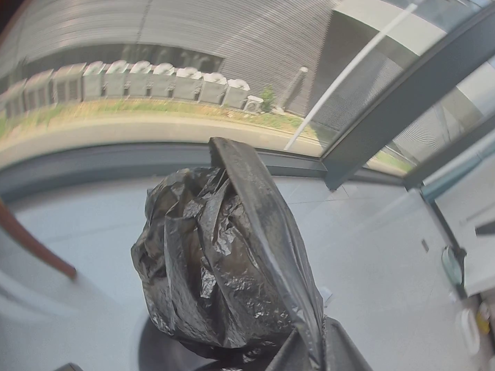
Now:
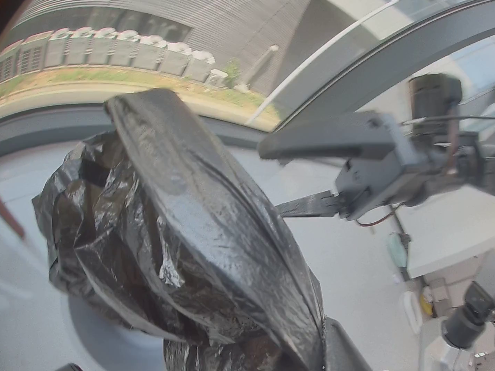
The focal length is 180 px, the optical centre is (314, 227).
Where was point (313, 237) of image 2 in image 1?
[367, 257]
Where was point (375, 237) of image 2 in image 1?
[429, 253]
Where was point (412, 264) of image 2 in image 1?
[468, 280]
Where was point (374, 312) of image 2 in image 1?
[431, 336]
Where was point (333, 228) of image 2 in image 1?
[386, 247]
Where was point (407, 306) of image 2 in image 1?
[464, 325]
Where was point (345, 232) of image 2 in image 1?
[398, 250]
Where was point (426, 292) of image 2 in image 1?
[483, 309]
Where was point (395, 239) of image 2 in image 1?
[449, 254]
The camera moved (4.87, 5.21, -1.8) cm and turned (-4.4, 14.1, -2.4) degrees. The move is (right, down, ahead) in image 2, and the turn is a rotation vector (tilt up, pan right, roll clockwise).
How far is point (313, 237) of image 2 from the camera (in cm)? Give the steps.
Same point in image 1: (367, 257)
Lens distortion: small
With the camera's turn undone = (367, 257) rotated by (4.4, -14.1, 2.4) degrees = (320, 243)
Shift in x = 320 - 313 = 7 px, too small to triangulate
Depth ≈ 87.2 cm
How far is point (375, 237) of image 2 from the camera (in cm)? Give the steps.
Same point in image 1: (429, 253)
Lens distortion: too large to triangulate
Depth ≈ 167.6 cm
